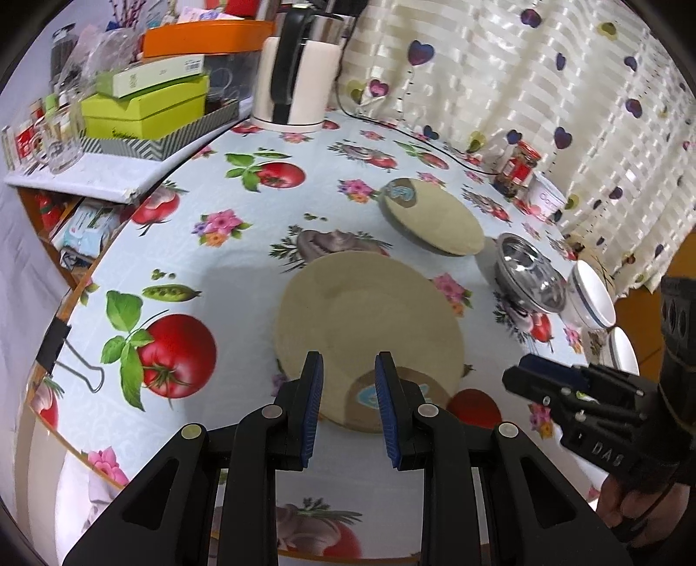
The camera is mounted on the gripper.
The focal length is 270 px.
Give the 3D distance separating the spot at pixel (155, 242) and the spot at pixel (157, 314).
8.3 cm
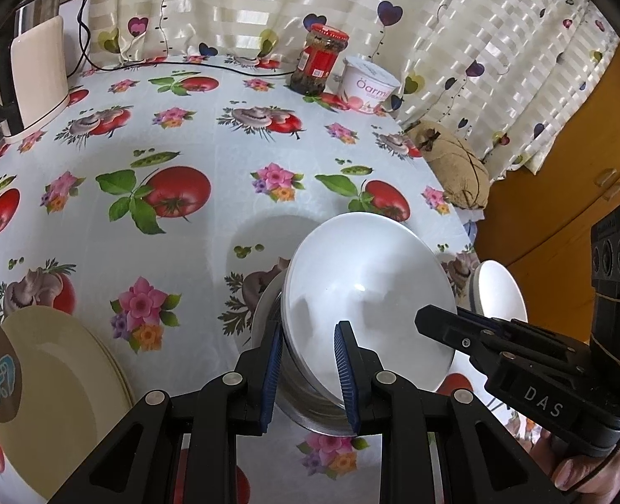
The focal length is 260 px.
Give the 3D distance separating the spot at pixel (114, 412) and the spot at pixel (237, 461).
8.9 cm
